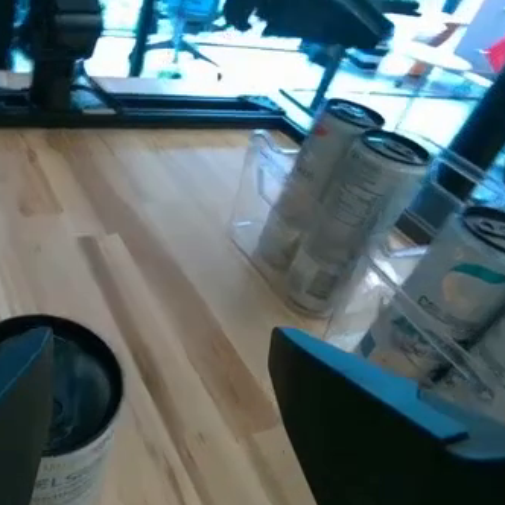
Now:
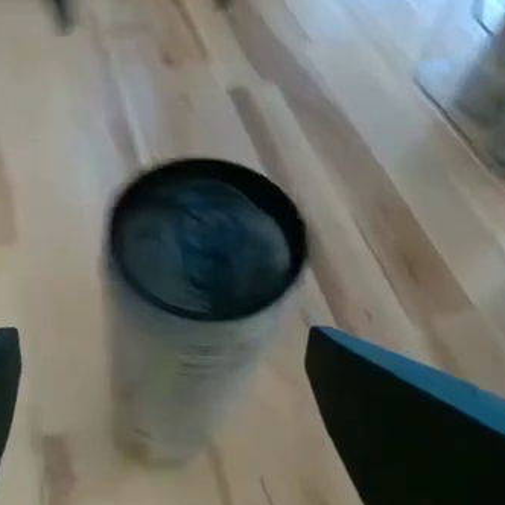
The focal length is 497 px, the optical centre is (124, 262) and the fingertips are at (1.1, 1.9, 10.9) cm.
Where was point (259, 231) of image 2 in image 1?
[87, 376]
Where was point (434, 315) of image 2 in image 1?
[253, 431]
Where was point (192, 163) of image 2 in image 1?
[35, 317]
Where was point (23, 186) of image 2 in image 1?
out of view
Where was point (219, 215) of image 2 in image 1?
[57, 361]
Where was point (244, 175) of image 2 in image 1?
[75, 329]
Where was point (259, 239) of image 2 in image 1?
[87, 383]
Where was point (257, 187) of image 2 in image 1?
[85, 339]
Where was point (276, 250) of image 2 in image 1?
[100, 390]
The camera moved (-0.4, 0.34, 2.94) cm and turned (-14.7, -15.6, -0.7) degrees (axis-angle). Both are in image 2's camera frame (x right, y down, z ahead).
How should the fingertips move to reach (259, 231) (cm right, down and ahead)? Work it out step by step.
Same point in image 1: (87, 376)
Lens distortion: small
With the camera's turn undone = (87, 376) rotated by (14.7, 15.6, 0.7) degrees = (223, 247)
Shift in x = 223 - 259 = -36 px
Pixels from centre = 223 - 124 = 99 px
Depth = (focal length · move right - pixels from centre · move ahead) / shift = (497 · (-0.4) - 99 · 2.94) / (-36) = (-198.8 - 291.06) / (-36) = -489.86 / (-36) = 13.6 cm
Right of the camera = (x - centre x) · depth / focal length = (259 - 124) · 13.6 / 497 = 3.7 cm
Down from the camera = (y - centre y) · depth / focal length = (231 - 262) · 13.6 / 497 = -0.8 cm
Offset = (right, down, depth) - fingertips = (3.7, -0.8, 13.6) - (1.1, 1.9, 10.9) = (2.6, -2.7, 2.7) cm
Between the fingers? no
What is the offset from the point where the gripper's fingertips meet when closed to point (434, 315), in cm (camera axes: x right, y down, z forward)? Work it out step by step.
Same point in image 1: (253, 431)
Lens distortion: small
With the camera's turn undone = (253, 431) rotated by (14.7, 15.6, 0.7) degrees = (399, 310)
Shift in x = 399 - 434 = -35 px
Pixels from centre = 399 - 124 = 275 px
Depth = (focal length · move right - pixels from centre · move ahead) / shift = (497 · (-0.4) - 275 · 2.94) / (-35) = (-198.8 - 808.5) / (-35) = -1007.3 / (-35) = 28.8 cm
Right of the camera ≈ 18.1 cm
Down from the camera ≈ 3.1 cm
Offset = (right, down, depth) - fingertips = (18.1, 3.1, 28.8) - (1.1, 1.9, 10.9) = (17.0, 1.2, 17.9) cm
Between the fingers? no
